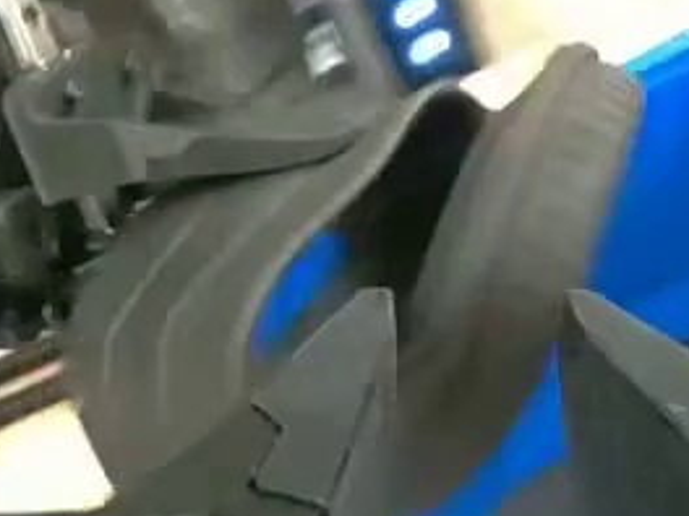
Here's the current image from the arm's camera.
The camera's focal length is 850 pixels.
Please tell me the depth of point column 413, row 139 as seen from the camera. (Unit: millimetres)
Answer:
~190 mm
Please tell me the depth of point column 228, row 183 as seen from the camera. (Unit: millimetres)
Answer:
~215 mm
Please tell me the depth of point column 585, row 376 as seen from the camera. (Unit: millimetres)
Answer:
~95 mm
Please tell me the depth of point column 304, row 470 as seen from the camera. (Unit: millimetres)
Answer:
~64 mm
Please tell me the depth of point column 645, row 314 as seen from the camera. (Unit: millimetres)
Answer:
~635 mm
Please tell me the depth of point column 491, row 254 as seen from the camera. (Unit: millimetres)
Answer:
~147 mm
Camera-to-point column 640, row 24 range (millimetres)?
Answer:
~2228 mm
